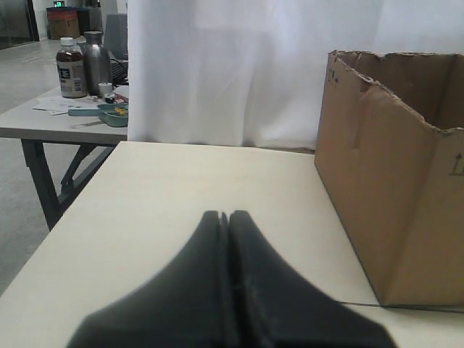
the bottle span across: 2.8 inches
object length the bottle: 6.7 inches
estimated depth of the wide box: 14.0 inches
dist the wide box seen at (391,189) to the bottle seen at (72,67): 35.8 inches
